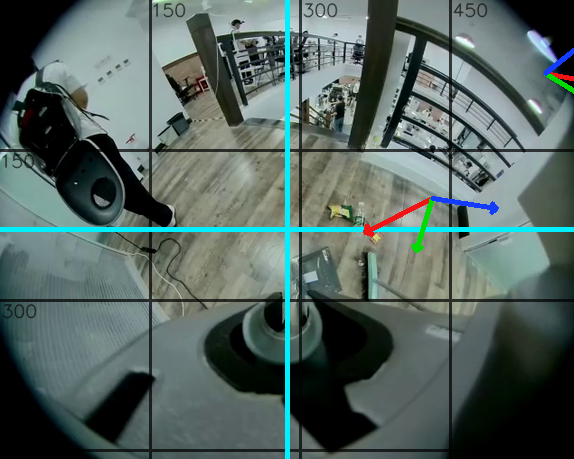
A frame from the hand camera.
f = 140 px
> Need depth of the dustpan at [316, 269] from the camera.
About 713 mm
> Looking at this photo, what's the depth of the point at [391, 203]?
About 797 mm
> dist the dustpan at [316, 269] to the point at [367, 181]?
About 738 mm
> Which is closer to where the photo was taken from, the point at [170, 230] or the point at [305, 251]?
The point at [305, 251]
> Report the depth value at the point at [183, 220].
About 947 mm
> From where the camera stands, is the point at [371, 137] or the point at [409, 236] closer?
The point at [409, 236]
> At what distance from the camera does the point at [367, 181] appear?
About 882 mm
